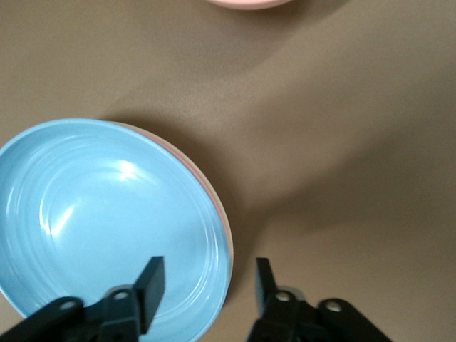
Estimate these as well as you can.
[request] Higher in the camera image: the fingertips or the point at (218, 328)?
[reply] The fingertips
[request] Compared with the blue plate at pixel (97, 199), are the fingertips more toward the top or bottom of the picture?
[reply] Bottom
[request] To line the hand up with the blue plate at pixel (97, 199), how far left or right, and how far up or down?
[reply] Left 9.9 cm and up 2.9 cm
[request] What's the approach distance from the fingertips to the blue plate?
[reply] About 6.9 cm
